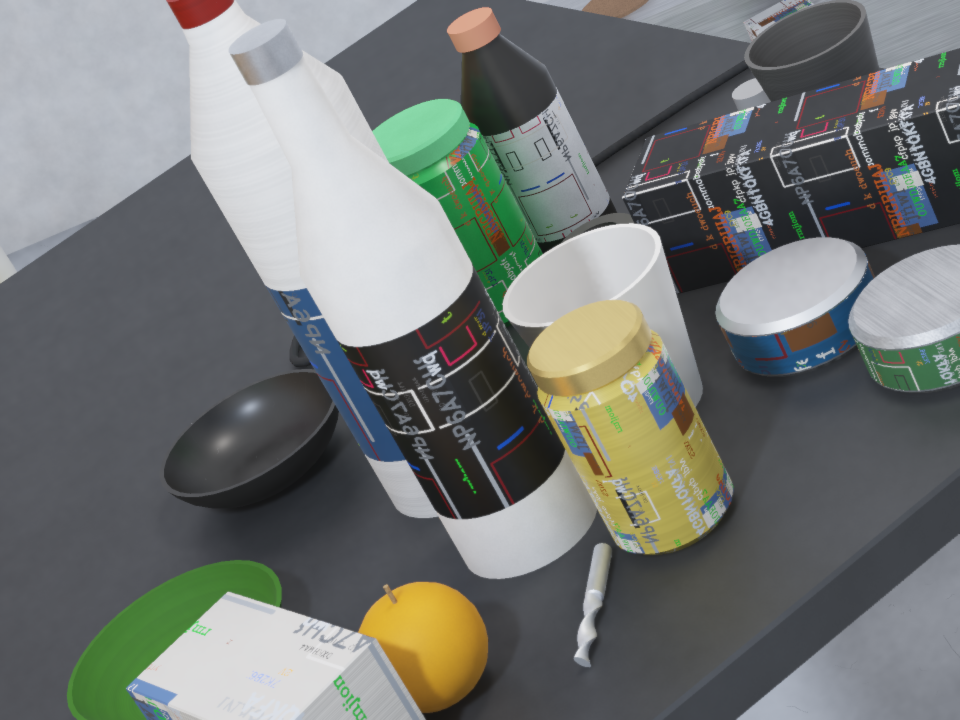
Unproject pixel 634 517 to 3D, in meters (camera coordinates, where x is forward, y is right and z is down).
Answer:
(1.073, 0.074, 0.076)

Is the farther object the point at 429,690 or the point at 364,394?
the point at 364,394

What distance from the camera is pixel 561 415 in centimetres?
105.2

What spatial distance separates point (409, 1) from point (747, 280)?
3088 mm

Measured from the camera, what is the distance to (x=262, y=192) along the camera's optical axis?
1116 millimetres

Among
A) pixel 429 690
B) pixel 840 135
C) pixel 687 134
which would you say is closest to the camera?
pixel 429 690

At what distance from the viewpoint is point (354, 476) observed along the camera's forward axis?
4.240 feet

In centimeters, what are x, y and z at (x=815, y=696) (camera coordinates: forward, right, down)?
(230.1, 34.5, 34.6)

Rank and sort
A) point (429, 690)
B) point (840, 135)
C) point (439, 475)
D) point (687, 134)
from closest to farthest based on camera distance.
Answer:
point (429, 690)
point (439, 475)
point (840, 135)
point (687, 134)

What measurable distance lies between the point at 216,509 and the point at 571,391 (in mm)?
363

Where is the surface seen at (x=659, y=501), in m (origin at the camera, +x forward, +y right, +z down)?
(1.065, 0.086, 0.067)

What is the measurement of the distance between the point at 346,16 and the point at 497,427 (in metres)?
3.223

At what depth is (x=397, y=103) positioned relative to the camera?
175.8 centimetres

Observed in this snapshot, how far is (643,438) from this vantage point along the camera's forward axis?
104.9 cm

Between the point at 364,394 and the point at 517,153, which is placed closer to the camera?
the point at 364,394

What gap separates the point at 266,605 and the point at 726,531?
0.224 m

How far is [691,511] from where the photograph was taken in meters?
1.072

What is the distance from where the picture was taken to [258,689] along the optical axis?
100.6 centimetres

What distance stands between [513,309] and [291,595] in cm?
19.8

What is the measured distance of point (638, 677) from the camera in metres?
1.018

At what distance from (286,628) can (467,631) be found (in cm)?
8.4

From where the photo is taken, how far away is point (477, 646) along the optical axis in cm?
104.6

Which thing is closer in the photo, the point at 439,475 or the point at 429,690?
the point at 429,690
